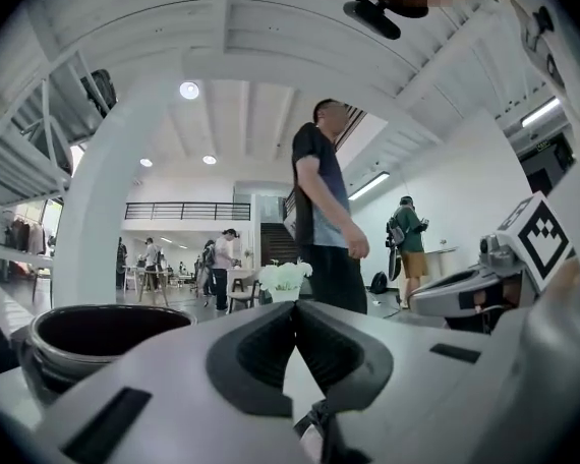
Is the distance from the camera to the spot at (216, 129) smaller than the distance from the camera to the spot at (342, 121)? Answer yes or no. Answer: no
What's the camera's distance to the spot at (272, 288)? Answer: 0.37 meters
How far off is the spot at (384, 226) from whoever took this picture? Answer: 3.06 meters
How far does the camera sit from the spot at (354, 118)? Answer: 2.23 meters
How far is the spot at (381, 303) from me, looking through this camera? Answer: 2.28 meters
